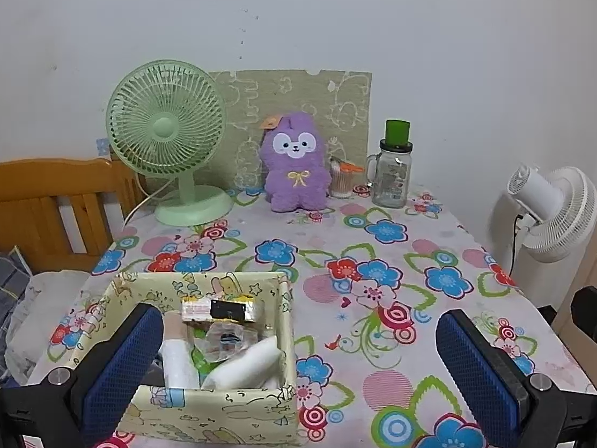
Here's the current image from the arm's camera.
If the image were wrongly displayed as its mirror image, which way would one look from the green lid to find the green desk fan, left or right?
right
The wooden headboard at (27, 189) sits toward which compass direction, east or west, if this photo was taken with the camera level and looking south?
east
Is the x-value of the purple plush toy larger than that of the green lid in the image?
no
